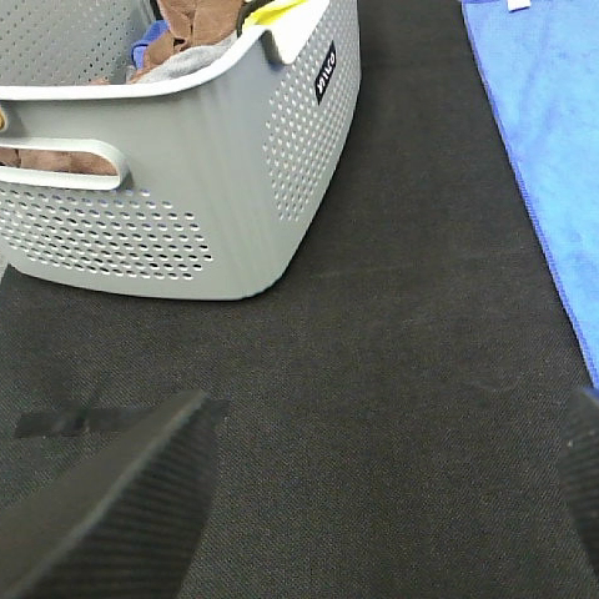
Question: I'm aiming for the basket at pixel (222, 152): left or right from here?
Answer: Left.

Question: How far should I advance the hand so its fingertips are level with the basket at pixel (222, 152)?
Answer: Approximately 266 mm.

